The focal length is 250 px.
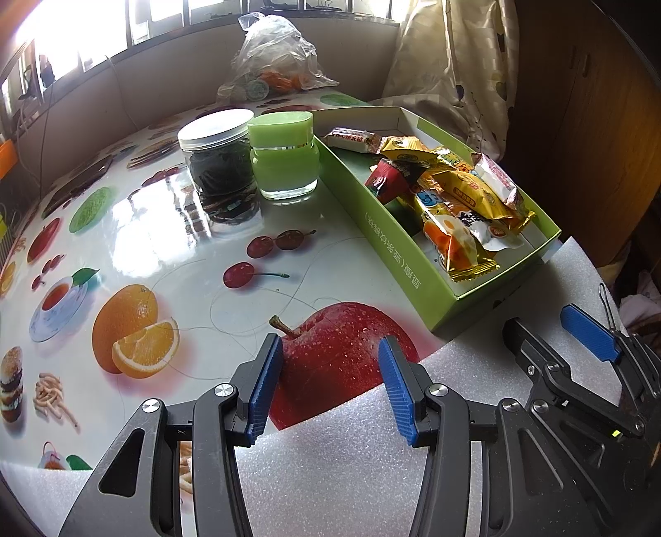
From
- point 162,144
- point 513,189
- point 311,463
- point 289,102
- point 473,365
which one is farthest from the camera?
point 289,102

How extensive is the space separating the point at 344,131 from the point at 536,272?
0.735ft

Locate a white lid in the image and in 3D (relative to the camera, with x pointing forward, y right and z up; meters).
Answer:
[216, 128], at (0.164, -0.089, 0.119)

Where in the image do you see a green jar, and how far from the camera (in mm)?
[285,159], 167 mm

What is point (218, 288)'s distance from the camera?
0.481 feet

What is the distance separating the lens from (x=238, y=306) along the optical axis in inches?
5.52

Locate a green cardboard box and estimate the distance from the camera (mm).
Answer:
(397,256), 142 mm

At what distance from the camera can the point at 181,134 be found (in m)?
0.16

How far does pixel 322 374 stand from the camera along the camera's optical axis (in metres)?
0.12

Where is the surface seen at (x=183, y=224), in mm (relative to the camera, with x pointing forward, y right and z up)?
(181, -119, 44)

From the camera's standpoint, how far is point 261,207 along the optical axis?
7.56 inches

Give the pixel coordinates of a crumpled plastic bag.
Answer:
(273, 58)

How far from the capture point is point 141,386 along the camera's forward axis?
0.11m

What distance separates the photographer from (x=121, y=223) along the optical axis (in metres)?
0.19

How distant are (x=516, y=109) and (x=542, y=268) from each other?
0.69 metres

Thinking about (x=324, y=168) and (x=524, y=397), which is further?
(x=324, y=168)

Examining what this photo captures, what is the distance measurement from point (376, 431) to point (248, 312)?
0.09 m

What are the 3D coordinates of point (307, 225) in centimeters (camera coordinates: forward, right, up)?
(18.0, -1.5, 3.8)

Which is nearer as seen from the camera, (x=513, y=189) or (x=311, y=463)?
(x=311, y=463)

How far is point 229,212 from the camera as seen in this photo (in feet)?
0.62
